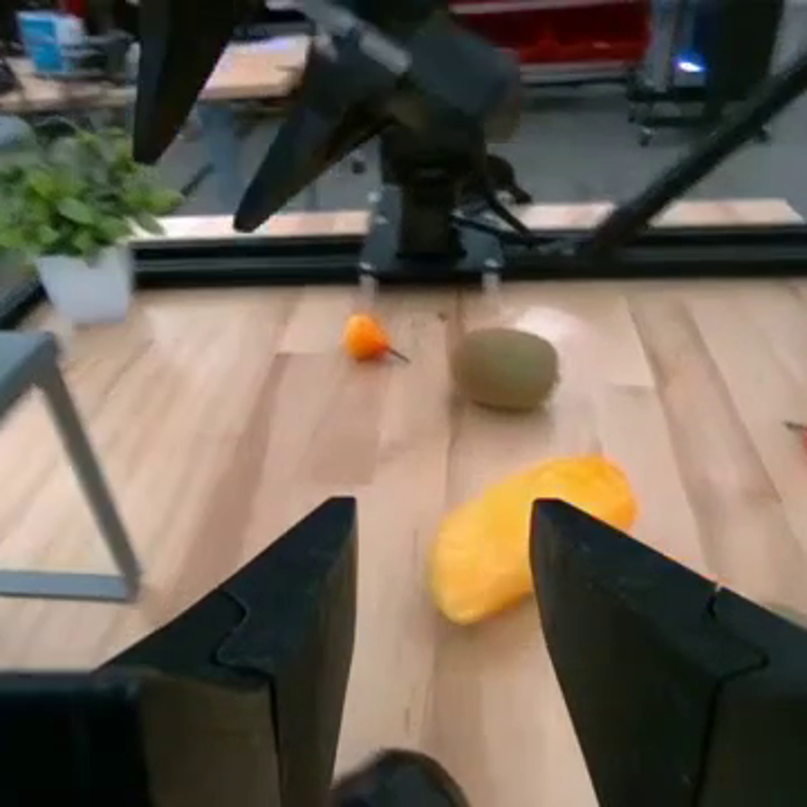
**Question:** A rope from the camera is just long enough to reach the yellow fruit @ <483, 536>. Would it reach the small orange fruit @ <364, 335> too?
**Answer:** no

**Question:** Lowering the maximum range of a depth filter until one of the small orange fruit @ <364, 335> or the yellow fruit @ <483, 536> is dropped, which goes first?
**Answer:** the small orange fruit

**Question:** If the photo were rotated 90 degrees clockwise, which would be further left: the yellow fruit @ <483, 536> or the small orange fruit @ <364, 335>?
**Answer:** the yellow fruit

